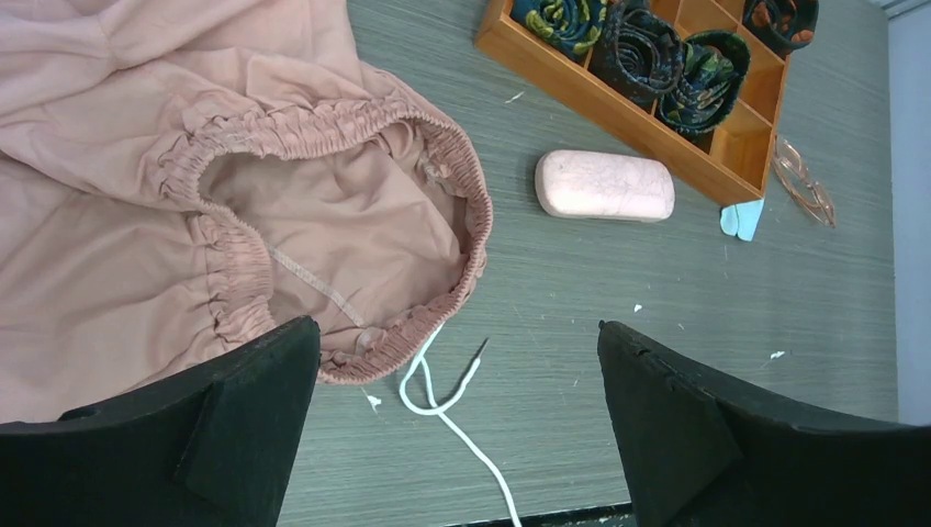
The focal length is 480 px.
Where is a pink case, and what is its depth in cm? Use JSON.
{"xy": [605, 184], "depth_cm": 42.6}
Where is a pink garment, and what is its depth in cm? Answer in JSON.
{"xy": [111, 165], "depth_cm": 27.0}
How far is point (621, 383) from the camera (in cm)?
12.5
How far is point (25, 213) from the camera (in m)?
0.26
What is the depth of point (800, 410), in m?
0.07
